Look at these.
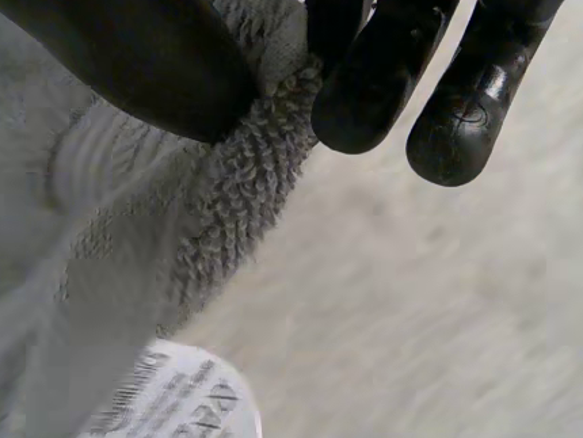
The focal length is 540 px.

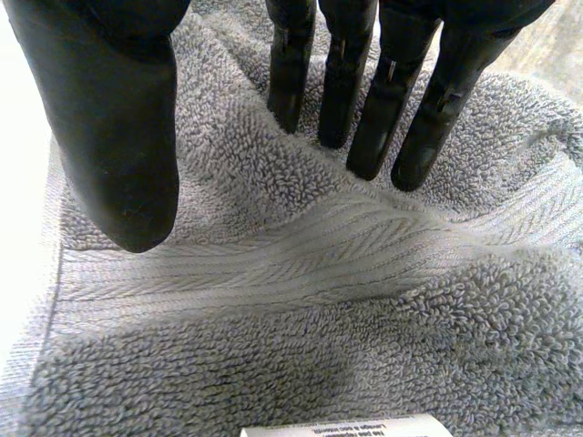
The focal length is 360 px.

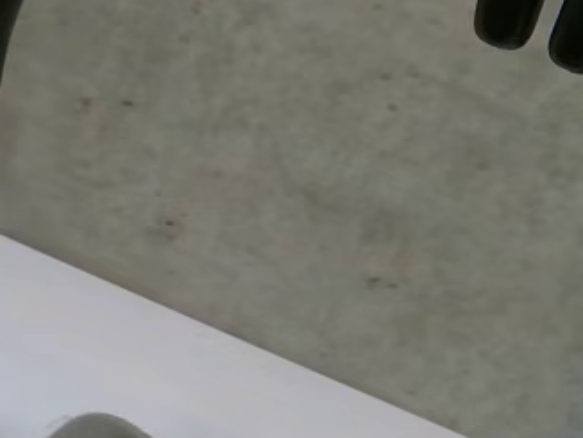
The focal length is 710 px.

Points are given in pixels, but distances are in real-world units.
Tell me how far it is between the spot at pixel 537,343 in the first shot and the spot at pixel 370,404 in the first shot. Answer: Best guess: 17.3 centimeters.
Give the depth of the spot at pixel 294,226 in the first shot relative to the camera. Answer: Maybe 52.0 centimeters.
